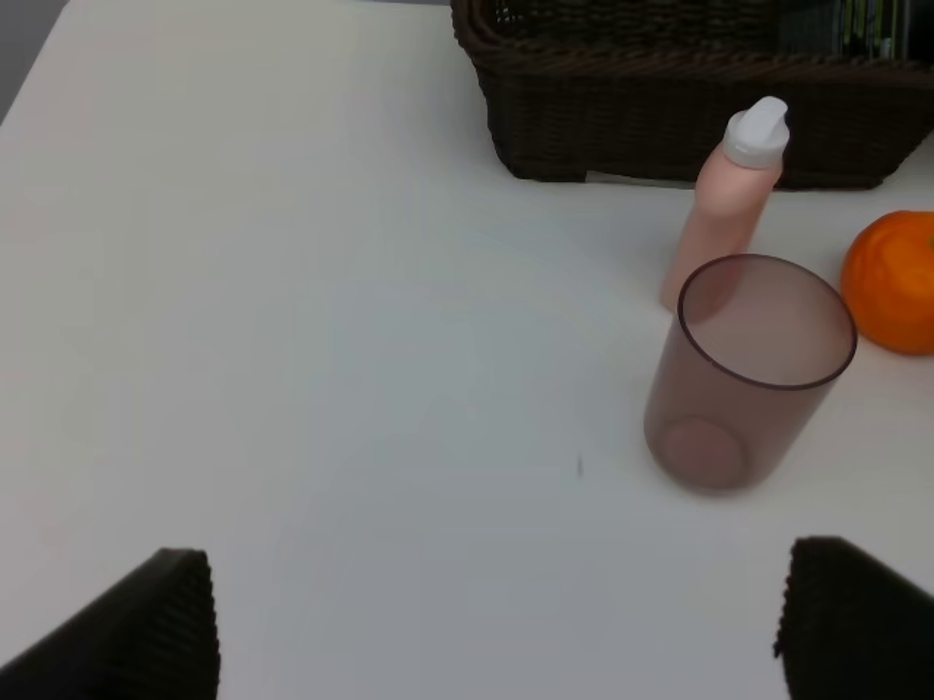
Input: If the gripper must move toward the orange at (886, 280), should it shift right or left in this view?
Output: right
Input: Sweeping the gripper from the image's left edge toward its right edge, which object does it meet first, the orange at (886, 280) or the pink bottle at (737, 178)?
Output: the pink bottle
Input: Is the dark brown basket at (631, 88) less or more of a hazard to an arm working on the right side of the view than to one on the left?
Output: more
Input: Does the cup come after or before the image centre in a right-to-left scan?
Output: before
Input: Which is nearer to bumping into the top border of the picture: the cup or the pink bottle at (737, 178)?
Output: the pink bottle
